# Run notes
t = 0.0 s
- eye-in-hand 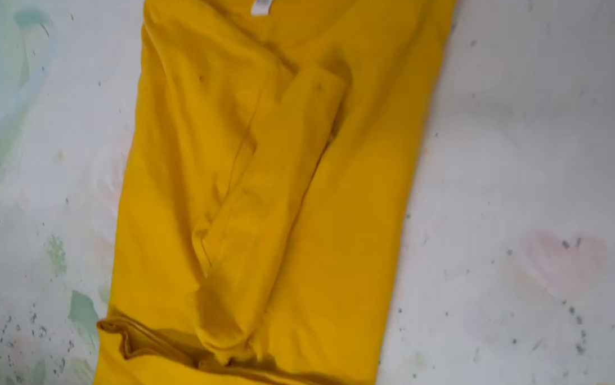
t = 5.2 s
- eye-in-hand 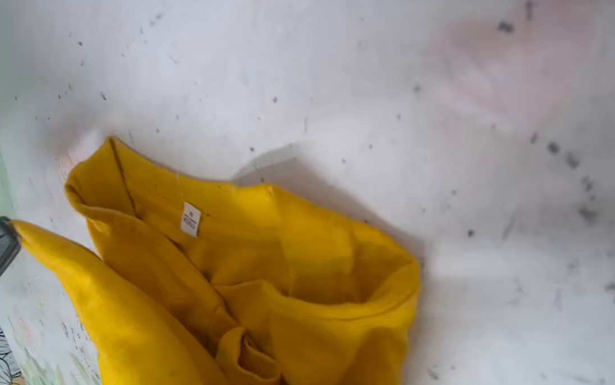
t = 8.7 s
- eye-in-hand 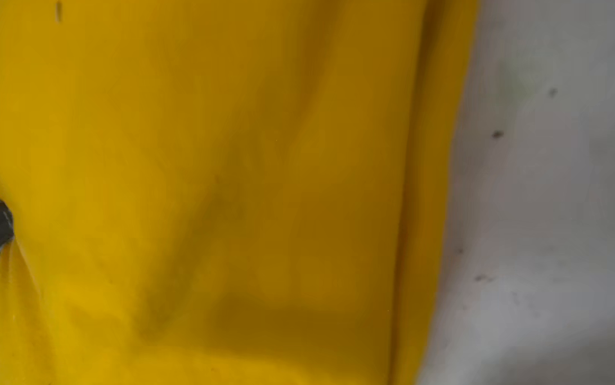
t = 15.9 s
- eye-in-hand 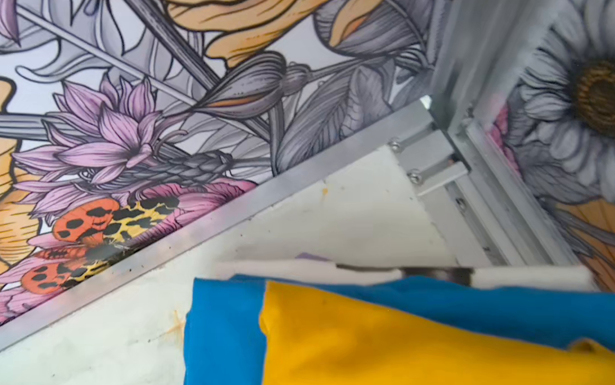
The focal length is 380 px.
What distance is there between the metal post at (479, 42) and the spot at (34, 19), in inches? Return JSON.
{"estimate_in": 9.5}
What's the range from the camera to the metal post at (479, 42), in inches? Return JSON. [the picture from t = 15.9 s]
{"estimate_in": 10.4}
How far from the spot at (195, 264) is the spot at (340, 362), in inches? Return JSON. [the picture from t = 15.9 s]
{"estimate_in": 6.2}
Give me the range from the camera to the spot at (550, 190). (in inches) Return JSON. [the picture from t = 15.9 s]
{"estimate_in": 12.2}
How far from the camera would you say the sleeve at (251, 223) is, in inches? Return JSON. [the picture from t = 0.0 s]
{"estimate_in": 9.5}
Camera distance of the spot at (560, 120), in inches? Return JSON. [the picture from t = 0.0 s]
{"estimate_in": 8.8}
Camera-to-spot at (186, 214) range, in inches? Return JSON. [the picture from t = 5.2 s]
{"estimate_in": 7.7}
